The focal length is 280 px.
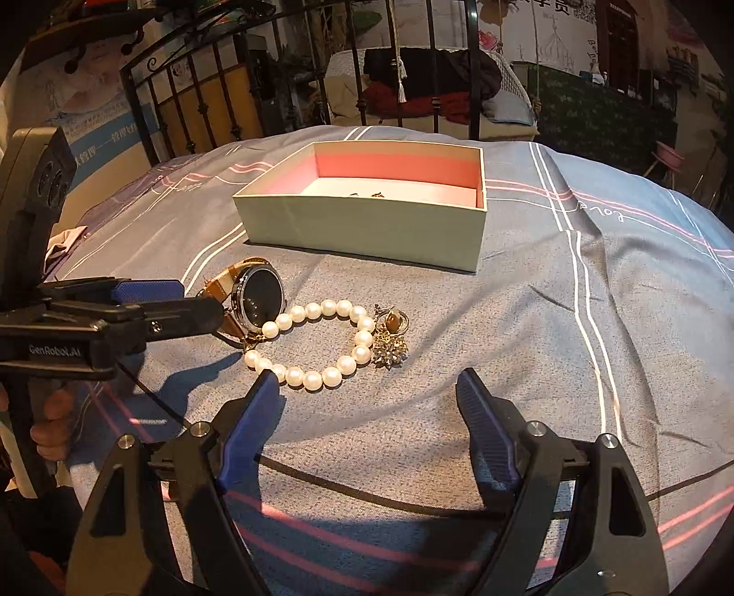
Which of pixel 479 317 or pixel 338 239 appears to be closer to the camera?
pixel 479 317

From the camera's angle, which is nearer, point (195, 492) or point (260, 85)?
point (195, 492)

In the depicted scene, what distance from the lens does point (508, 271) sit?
173mm

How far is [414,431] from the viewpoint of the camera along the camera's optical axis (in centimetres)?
10.2

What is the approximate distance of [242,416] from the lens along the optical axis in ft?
0.25

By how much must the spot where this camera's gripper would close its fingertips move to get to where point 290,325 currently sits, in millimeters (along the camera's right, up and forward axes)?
(-45, 19, 30)

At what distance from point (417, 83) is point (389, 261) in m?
1.46

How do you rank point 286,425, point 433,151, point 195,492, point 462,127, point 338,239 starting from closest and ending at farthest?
point 195,492 < point 286,425 < point 338,239 < point 433,151 < point 462,127

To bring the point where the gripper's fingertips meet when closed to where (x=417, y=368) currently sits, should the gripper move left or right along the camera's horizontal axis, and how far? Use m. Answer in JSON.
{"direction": "right", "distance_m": 0.024}

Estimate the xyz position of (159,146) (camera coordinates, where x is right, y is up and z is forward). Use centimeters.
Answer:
(-88.2, 64.3, 84.3)

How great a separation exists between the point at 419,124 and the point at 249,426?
1381mm

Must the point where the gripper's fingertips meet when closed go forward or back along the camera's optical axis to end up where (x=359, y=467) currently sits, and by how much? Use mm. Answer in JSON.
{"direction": "back", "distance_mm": 37}

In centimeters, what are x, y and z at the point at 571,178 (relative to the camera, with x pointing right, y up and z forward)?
(27.6, 15.8, 27.9)

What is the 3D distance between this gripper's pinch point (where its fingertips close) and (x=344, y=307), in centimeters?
4.7

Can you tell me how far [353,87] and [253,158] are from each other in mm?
1275

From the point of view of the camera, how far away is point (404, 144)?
0.27 metres

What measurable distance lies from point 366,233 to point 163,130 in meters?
1.19

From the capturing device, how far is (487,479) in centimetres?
8.4

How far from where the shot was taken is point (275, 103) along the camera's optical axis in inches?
46.48

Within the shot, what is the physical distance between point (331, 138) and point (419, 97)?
3.558 ft

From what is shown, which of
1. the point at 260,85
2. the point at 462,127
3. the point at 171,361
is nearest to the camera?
the point at 171,361

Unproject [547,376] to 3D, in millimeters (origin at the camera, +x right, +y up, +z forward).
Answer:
(91, -40, 116)

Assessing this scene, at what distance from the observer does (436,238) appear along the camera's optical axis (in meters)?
0.18

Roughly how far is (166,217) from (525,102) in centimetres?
161.2

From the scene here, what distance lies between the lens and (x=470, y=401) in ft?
0.31

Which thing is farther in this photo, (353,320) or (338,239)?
(338,239)

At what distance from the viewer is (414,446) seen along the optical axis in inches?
3.78
